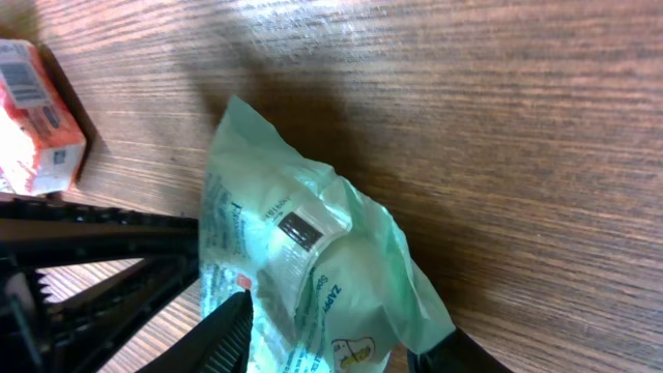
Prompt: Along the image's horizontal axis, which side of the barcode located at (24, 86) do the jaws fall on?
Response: right

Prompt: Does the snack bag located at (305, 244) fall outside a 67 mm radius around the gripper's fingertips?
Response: no

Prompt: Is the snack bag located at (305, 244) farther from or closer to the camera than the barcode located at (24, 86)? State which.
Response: closer

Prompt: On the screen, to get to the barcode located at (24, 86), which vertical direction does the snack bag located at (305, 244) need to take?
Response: up

